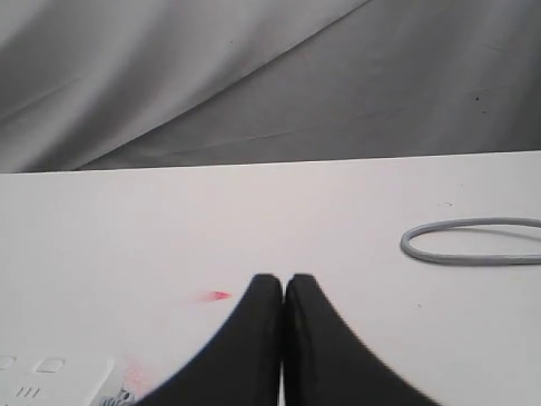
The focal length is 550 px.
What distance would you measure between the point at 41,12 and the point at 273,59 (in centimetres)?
46.9

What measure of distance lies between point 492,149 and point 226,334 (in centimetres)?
112.1

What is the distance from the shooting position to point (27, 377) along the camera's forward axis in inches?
15.04

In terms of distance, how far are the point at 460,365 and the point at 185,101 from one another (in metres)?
0.908

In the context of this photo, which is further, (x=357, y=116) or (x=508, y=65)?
(x=357, y=116)

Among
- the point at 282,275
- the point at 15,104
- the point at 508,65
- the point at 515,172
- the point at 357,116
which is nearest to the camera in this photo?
the point at 282,275

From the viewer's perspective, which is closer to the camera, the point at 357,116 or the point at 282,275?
the point at 282,275

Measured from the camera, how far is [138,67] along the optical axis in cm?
112.6

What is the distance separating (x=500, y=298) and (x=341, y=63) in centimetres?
74.5

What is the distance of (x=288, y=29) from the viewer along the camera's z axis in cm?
105.1

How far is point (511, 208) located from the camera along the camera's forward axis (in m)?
0.520

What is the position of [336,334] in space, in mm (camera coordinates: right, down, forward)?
(11, 21, 89)

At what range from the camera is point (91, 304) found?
0.495 m

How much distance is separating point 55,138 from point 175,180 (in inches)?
25.18

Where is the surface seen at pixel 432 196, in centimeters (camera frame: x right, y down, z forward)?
(16.7, -0.7, 56.5)

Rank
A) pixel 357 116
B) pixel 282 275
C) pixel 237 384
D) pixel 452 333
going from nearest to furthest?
pixel 237 384, pixel 452 333, pixel 282 275, pixel 357 116

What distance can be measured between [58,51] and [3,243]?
0.631 meters

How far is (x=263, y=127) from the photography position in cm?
116.3

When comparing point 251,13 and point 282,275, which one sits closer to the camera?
point 282,275

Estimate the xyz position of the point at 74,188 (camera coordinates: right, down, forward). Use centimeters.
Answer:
(-26.4, -2.0, 74.4)

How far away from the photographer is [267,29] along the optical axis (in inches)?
41.54

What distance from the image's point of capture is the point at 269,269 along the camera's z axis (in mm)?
499

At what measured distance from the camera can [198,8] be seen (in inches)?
41.32
